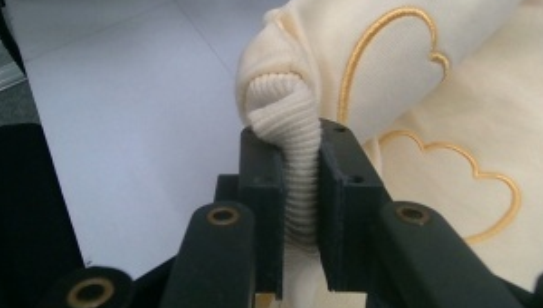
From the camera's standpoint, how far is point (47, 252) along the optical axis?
253 mm

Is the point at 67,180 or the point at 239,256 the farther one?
the point at 67,180

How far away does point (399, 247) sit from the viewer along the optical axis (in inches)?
2.51

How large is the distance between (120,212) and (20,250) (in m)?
0.116

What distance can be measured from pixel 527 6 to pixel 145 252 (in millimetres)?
262

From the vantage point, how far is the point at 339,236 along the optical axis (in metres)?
0.079

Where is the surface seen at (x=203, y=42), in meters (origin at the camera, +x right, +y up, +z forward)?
(-0.044, 0.072, 0.250)

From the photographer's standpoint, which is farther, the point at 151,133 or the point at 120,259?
the point at 151,133

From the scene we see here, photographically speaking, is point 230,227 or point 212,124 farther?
point 212,124

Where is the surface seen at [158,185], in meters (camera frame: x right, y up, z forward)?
(-0.057, -0.016, 0.197)

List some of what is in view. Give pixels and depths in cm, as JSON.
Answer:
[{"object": "garment", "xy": [498, 67], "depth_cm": 21.9}]

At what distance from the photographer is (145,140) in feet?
0.693

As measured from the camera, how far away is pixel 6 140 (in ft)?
1.021

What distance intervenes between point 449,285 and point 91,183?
18.4cm

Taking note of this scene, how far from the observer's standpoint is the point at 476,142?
0.197 meters

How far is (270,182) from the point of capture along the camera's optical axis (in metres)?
0.081

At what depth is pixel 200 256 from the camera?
2.40 inches
